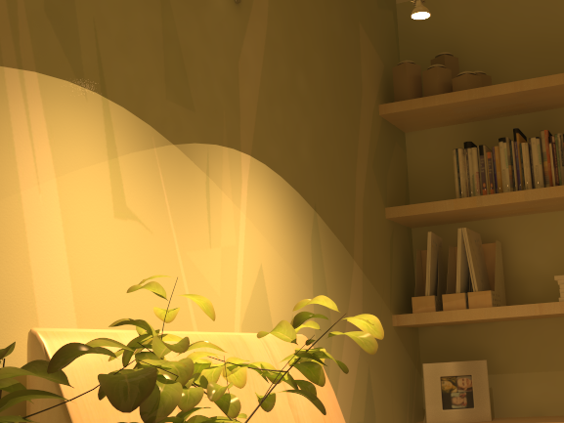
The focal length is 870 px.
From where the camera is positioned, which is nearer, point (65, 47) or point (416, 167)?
point (65, 47)

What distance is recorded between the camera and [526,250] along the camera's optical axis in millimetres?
3248

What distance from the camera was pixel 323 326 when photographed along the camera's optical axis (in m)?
2.59

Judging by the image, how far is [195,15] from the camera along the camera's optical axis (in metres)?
2.14

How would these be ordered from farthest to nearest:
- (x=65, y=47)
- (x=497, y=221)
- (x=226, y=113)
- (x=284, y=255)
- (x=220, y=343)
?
1. (x=497, y=221)
2. (x=284, y=255)
3. (x=226, y=113)
4. (x=220, y=343)
5. (x=65, y=47)

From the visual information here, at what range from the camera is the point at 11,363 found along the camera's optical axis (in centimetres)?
148

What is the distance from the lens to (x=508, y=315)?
9.68 feet

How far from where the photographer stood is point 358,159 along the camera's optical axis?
3.02 meters

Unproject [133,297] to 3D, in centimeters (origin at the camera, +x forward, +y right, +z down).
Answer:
(179, -30, 17)

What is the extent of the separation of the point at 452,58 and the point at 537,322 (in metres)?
1.08

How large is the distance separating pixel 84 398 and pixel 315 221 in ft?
4.22

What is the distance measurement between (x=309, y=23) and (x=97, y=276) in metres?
1.37

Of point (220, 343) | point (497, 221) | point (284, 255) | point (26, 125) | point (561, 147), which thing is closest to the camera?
point (26, 125)

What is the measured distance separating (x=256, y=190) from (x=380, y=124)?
1.10 meters

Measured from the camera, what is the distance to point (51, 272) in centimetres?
159

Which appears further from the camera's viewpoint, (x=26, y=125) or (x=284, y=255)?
(x=284, y=255)

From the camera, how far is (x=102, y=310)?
1696 millimetres

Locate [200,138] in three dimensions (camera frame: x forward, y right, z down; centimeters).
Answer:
(210, -19, -17)

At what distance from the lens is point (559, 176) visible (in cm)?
301

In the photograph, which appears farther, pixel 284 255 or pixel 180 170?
pixel 284 255

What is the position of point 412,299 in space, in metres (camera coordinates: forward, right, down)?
(3.14, 0.48, 0.32)

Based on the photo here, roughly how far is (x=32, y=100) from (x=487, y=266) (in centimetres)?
211

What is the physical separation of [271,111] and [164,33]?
0.52 m
